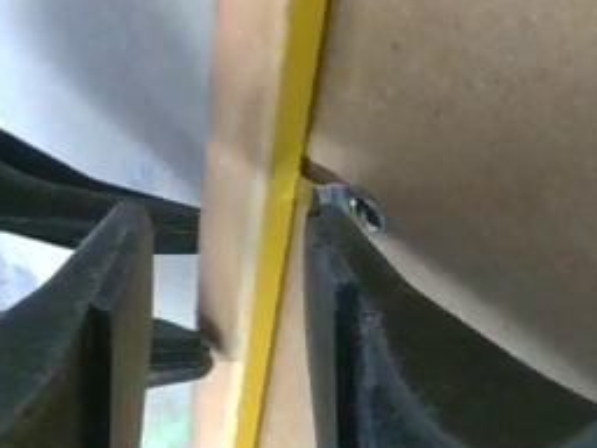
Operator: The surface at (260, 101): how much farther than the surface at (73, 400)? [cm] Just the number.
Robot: 4.6
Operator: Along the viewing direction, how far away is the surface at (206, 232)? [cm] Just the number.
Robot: 18.2
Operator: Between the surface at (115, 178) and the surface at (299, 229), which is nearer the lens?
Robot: surface at (299, 229)
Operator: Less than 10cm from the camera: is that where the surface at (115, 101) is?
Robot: Nope.
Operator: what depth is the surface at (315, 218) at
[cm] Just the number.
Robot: 13.6
